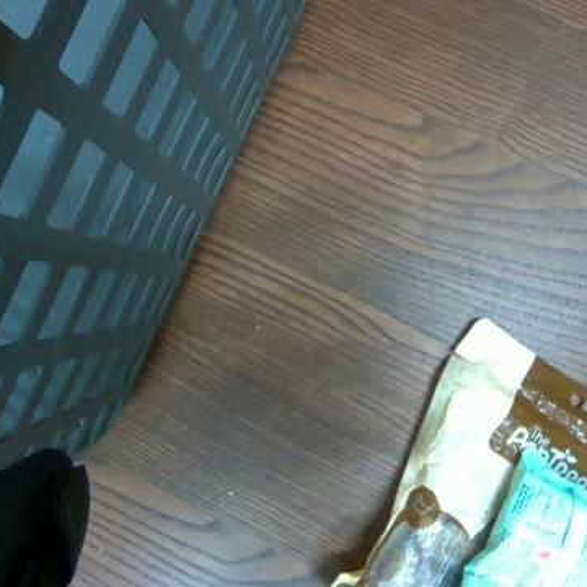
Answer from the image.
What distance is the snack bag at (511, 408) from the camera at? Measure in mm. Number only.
311
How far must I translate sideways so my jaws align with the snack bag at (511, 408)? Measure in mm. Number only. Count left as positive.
-104
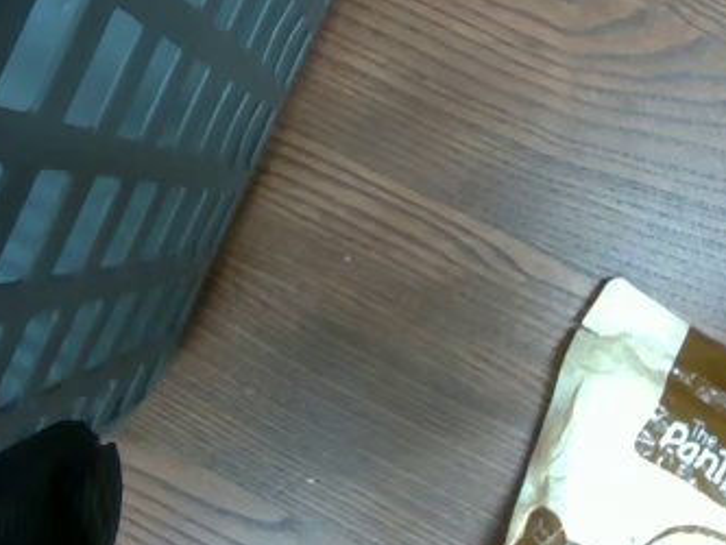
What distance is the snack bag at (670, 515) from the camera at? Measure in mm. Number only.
302
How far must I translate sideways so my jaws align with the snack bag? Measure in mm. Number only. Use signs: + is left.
-95
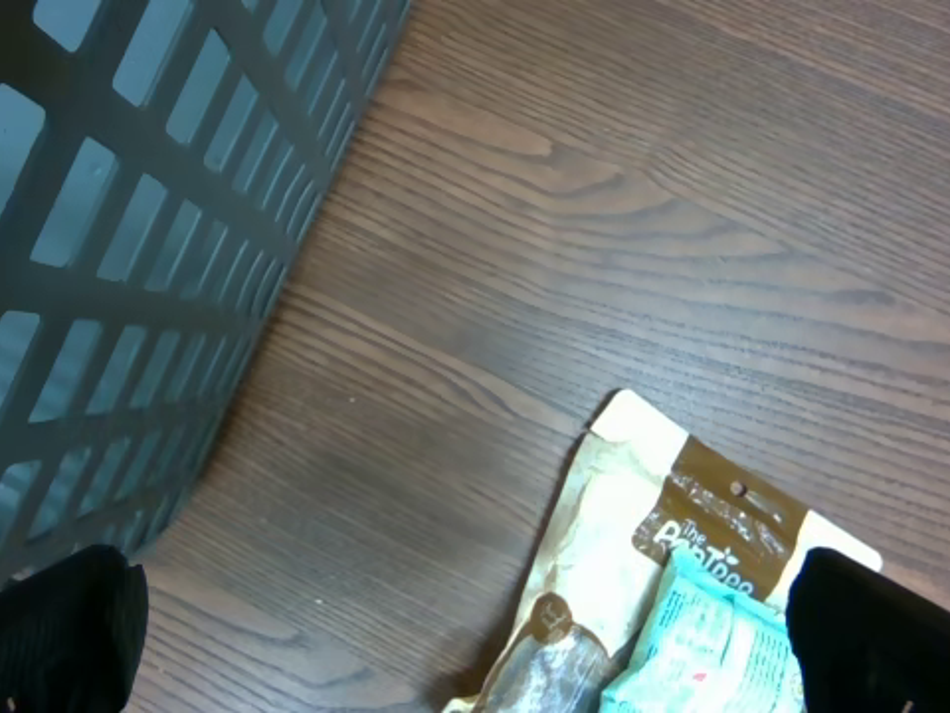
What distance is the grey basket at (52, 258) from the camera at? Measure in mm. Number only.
138
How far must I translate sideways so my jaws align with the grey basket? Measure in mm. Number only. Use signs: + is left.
+85
